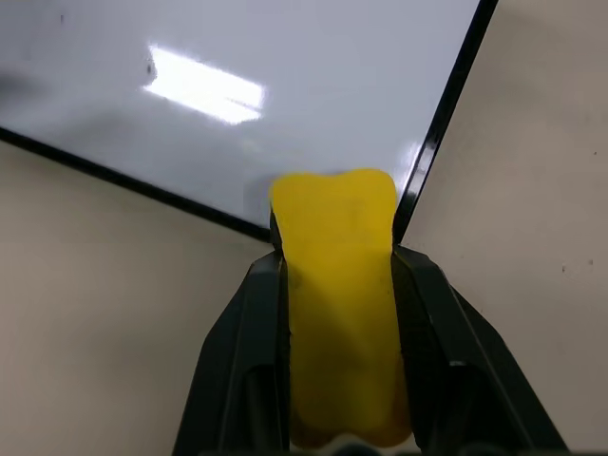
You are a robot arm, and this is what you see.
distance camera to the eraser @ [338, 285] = 8.7 centimeters
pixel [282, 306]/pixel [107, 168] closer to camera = pixel [282, 306]
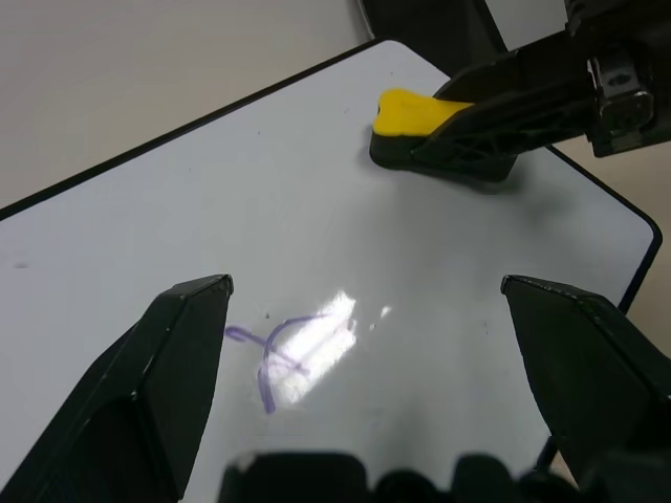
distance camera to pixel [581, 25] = 13.1 centimeters
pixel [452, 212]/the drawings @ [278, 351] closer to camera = the drawings @ [278, 351]
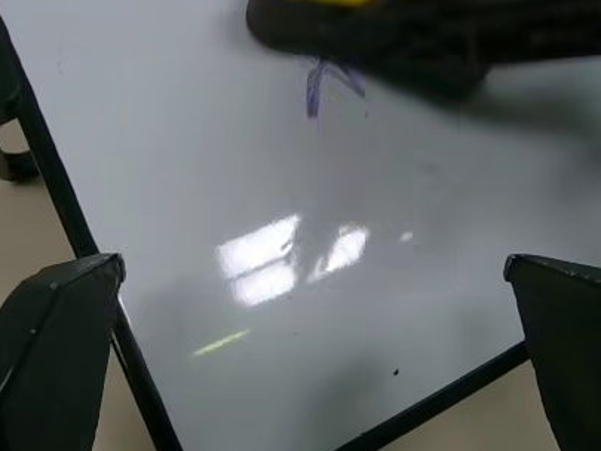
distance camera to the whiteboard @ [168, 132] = 14.4 centimeters
